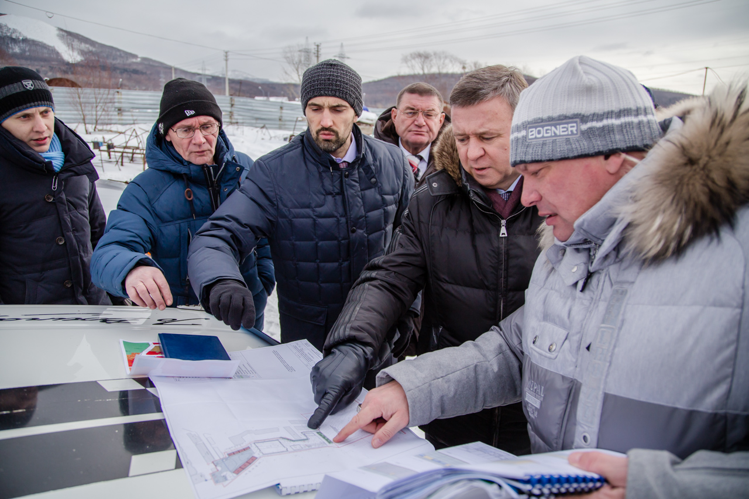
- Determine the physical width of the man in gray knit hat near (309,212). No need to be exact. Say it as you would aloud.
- Forty-three centimetres
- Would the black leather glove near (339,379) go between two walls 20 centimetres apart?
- Yes
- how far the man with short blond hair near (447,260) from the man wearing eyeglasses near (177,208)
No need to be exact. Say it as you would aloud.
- Seventy-nine centimetres
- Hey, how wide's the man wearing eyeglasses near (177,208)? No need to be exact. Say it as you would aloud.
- Forty-four centimetres
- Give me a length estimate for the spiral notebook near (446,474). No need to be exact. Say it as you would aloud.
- Thirty-seven centimetres
